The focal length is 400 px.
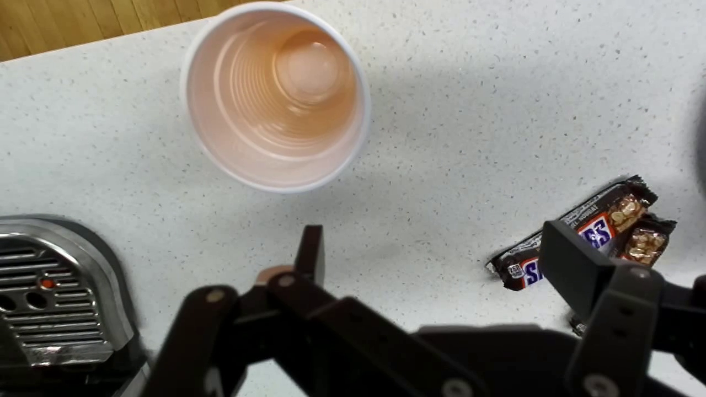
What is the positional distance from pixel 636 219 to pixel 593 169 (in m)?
0.049

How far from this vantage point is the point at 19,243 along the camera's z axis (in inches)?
13.21

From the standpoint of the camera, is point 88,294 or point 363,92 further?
point 88,294

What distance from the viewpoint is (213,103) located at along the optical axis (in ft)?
0.723

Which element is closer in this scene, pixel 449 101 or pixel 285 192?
pixel 285 192

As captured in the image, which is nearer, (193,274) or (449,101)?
(449,101)

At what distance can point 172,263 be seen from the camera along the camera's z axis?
38.8 centimetres

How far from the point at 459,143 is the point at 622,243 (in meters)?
0.163

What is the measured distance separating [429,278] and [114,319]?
11.63 inches

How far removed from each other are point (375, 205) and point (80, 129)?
25.4 cm

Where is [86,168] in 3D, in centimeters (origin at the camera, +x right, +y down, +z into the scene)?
(-23.5, -2.2, 35.0)

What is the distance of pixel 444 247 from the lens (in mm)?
361

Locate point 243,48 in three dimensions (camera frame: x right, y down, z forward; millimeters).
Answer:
(-65, -83, 229)

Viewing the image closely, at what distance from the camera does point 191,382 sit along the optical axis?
77mm

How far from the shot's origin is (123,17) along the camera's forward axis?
1117 millimetres

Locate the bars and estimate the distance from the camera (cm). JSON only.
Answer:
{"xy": [595, 231], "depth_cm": 31.6}

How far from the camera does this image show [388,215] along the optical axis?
0.351 meters

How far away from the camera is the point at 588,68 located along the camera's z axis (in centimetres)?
28.9
